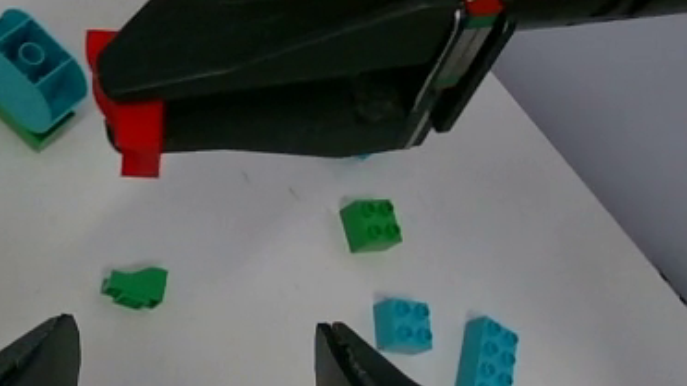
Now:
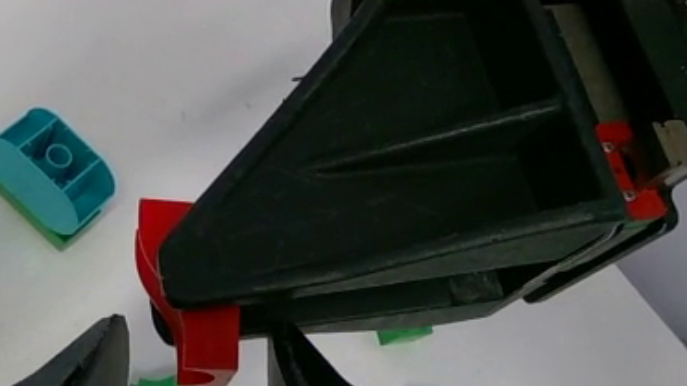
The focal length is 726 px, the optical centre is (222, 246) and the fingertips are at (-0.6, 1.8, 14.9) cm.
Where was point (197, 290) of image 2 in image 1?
[126, 84]
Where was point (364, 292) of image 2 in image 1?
[264, 95]
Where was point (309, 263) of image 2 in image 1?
[214, 61]
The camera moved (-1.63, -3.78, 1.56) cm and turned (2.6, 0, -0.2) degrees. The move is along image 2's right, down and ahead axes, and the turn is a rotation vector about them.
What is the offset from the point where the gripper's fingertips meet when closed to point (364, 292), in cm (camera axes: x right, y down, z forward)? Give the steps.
Same point in image 1: (264, 95)
Lens distortion: small
With the camera's turn undone = (264, 95) rotated by (-2.6, 0, 0.2) degrees = (264, 129)
Shift in y = 129 - 292 = -163 px
Pixels from centre = 129 - 246 = -117 px
Depth = (focal length * move down - pixels from centre * move ahead) / shift = (726 * (-3.78) - (-117) * 1.56) / (-163) = (-2744.28 - (-182.52)) / (-163) = -2561.76 / (-163) = 15.7 cm
Right of the camera = (x - centre x) * depth / focal length = (364 - 222) * 15.7 / 726 = 3.1 cm
Down from the camera = (y - centre y) * depth / focal length = (292 - 246) * 15.7 / 726 = 1.0 cm
Offset = (right, down, depth) - fingertips = (3.1, 1.0, 15.7) - (-0.6, 1.8, 14.9) = (3.7, -0.8, 0.8) cm
Is that point where the fingertips would close? maybe
